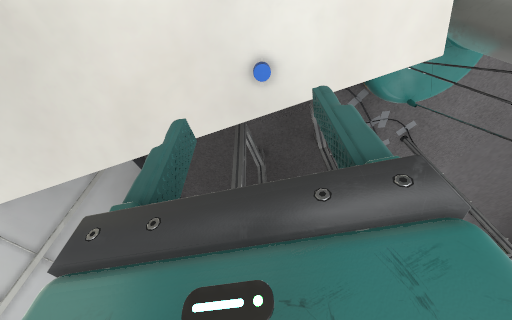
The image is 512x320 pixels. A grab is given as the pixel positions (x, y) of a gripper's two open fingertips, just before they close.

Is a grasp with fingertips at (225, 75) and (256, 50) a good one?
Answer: No

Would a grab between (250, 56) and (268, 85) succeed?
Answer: Yes

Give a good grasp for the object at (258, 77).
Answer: [[248, 72], [275, 67]]

